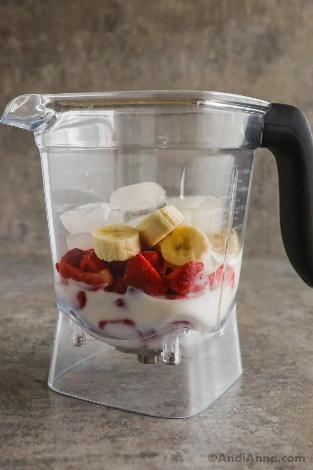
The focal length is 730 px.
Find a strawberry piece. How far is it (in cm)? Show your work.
Position in the image: (85, 275)
Endpoints: (58, 270), (112, 281)
Apparent size = sqrt((112 - 58)^2 + (281 - 270)^2) = 55 px
Physical size: about 3.7 cm
Distance from the camera = focal length * physical size / apparent size = 730 * 3.7 / 55 = 49.1 cm
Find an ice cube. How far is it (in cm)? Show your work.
Position in the image: (138, 199)
Endpoints: (110, 203), (165, 194)
Apparent size = sqrt((165 - 110)^2 + (203 - 194)^2) = 56 px
Physical size: about 3.7 cm
Distance from the camera = focal length * physical size / apparent size = 730 * 3.7 / 56 = 48.2 cm
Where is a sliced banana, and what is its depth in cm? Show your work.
Position in the image: (185, 246)
Endpoints: (161, 251), (209, 242)
Apparent size = sqrt((209 - 161)^2 + (251 - 242)^2) = 49 px
Physical size: about 3.1 cm
Distance from the camera = focal length * physical size / apparent size = 730 * 3.1 / 49 = 46.2 cm
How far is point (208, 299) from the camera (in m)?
0.490
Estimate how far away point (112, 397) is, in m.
0.520
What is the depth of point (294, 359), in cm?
60.3
